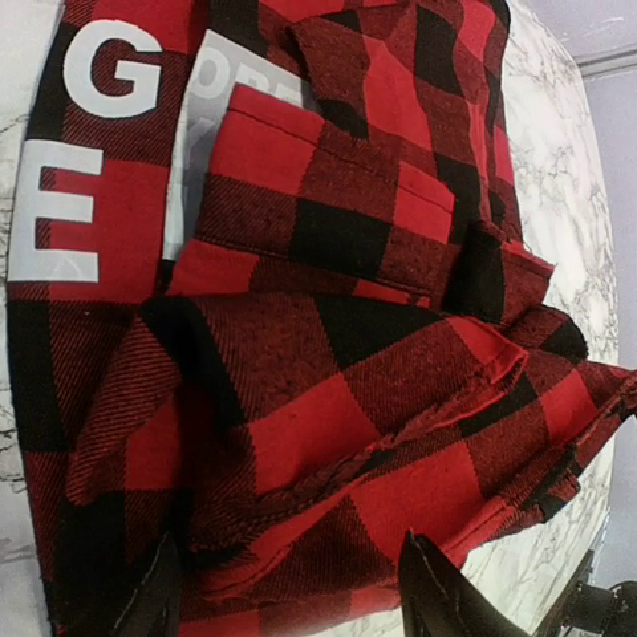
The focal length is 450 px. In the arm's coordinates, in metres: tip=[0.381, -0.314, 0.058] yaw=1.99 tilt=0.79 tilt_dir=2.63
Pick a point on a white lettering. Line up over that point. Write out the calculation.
White lettering: at (31, 264)
Spot straight below the gripper: (283, 556)
Offset right in the image ≈ -0.047 m
Offset up in the image ≈ 0.069 m
Image right, in the arm's axes = (cos(yaw), sin(yaw)) = (cos(1.99), sin(1.99)) = (-0.407, 0.913)
Image up, in the arm's axes = (-sin(yaw), cos(yaw)) = (-0.913, -0.407)
Move = offset right × image right + offset up × image up = -0.047 × (-0.407, 0.913) + 0.069 × (-0.913, -0.407) = (-0.044, -0.071) m
Target = tip + move = (0.381, -0.314) + (-0.044, -0.071) = (0.337, -0.385) m
Length of the move = √((-0.044)² + (-0.071)²) = 0.084 m
Lined up before moving (within 0.02 m)? 0.084 ≥ 0.02, so no
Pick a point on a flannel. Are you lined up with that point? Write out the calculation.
Flannel: at (349, 374)
Spot straight below the gripper: (283, 556)
Offset right in the image ≈ 0.024 m
Offset up in the image ≈ 0.041 m
Image right, in the arm's axes = (cos(yaw), sin(yaw)) = (cos(1.99), sin(1.99)) = (-0.407, 0.913)
Image up, in the arm's axes = (-sin(yaw), cos(yaw)) = (-0.913, -0.407)
Move = offset right × image right + offset up × image up = 0.024 × (-0.407, 0.913) + 0.041 × (-0.913, -0.407) = (-0.047, 0.005) m
Target = tip + move = (0.381, -0.314) + (-0.047, 0.005) = (0.334, -0.309) m
Length of the move = √((-0.047)² + 0.005²) = 0.047 m
Lined up (within 0.02 m)? 0.047 ≥ 0.02, so no
